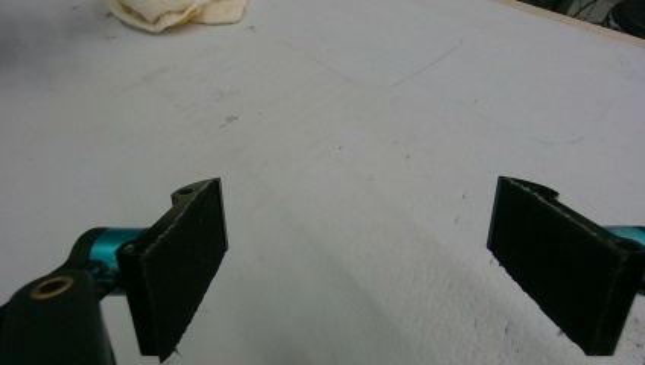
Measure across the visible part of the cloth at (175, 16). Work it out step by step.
True size ≈ 12.5 cm
Endpoints: (116, 16), (242, 16)
Size in pixels = 242 - 116 = 126 px
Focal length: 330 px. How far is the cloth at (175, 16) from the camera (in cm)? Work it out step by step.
Distance = focal length * true size / size in pixels = 330 * 12.5 / 126 = 32.7 cm
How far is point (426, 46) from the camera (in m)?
0.310
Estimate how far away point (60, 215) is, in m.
0.185
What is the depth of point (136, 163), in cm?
21.0
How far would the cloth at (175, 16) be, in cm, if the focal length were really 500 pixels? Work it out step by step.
Distance = focal length * true size / size in pixels = 500 * 12.5 / 126 = 49.6 cm
